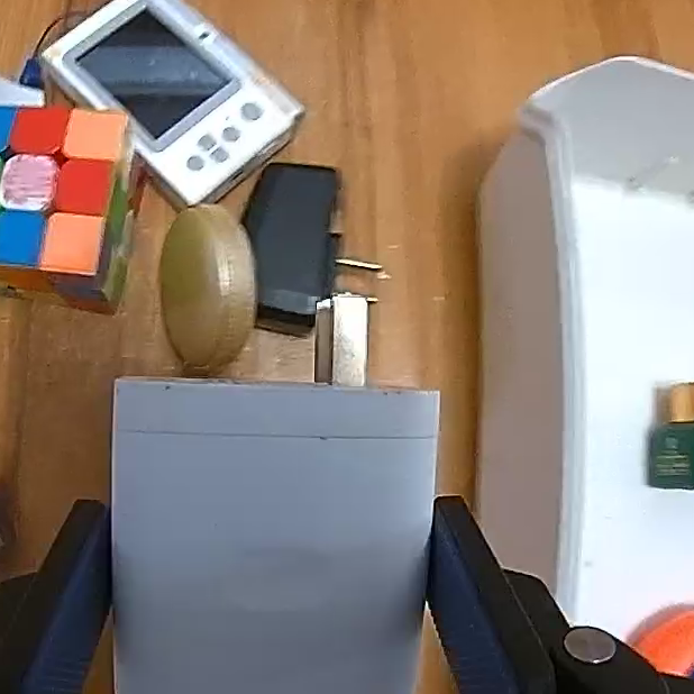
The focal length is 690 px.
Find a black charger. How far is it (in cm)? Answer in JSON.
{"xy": [294, 245], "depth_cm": 23.4}
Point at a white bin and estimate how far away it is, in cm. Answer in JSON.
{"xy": [531, 306], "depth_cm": 20.1}
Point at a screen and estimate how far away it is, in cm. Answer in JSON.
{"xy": [176, 92], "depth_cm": 23.9}
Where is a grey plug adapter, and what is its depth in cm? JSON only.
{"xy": [271, 542], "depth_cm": 10.0}
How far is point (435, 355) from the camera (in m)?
0.256
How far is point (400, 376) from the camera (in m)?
0.254
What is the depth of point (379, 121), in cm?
27.0
